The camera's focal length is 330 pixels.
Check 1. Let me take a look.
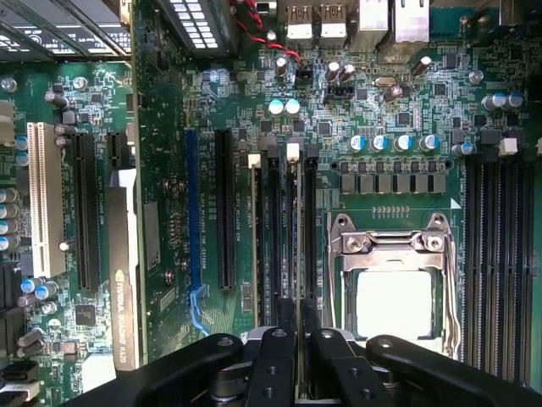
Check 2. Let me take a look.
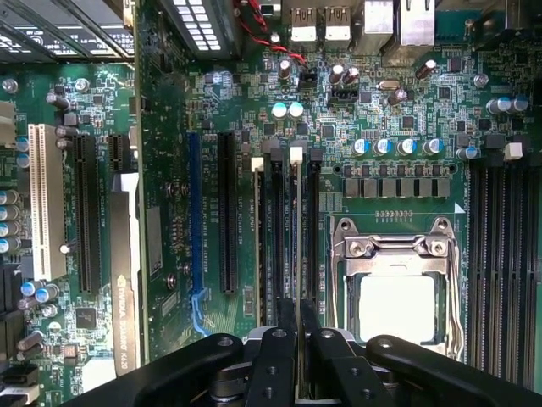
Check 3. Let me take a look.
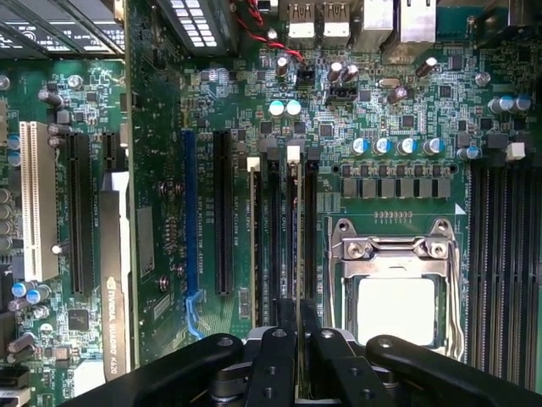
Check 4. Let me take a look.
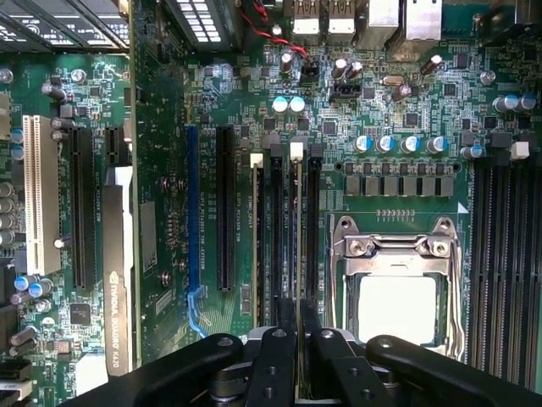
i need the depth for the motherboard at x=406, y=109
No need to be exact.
About 185 mm
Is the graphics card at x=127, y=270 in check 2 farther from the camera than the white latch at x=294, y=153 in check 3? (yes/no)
No
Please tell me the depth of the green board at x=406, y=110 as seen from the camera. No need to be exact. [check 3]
About 186 mm
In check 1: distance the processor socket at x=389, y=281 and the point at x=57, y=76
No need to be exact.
About 226 mm
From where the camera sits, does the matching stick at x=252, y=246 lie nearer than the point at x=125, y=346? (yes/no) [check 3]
No
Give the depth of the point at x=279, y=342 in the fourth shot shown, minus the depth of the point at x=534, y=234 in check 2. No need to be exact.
-86 mm
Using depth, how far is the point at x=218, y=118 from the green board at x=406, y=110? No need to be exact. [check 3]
About 106 mm
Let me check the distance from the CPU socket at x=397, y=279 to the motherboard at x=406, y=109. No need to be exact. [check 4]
About 94 mm
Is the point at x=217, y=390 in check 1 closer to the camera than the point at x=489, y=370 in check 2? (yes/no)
Yes
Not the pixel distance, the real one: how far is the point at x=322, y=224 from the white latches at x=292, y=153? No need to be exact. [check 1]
About 47 mm
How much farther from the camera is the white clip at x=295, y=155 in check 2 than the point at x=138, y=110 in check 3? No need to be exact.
50 mm
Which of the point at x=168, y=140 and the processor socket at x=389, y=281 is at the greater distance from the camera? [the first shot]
The processor socket at x=389, y=281
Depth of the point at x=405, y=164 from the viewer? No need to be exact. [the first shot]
About 192 mm
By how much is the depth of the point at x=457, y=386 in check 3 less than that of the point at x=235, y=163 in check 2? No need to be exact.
110 mm
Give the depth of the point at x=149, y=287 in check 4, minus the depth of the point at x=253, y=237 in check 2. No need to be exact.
-63 mm
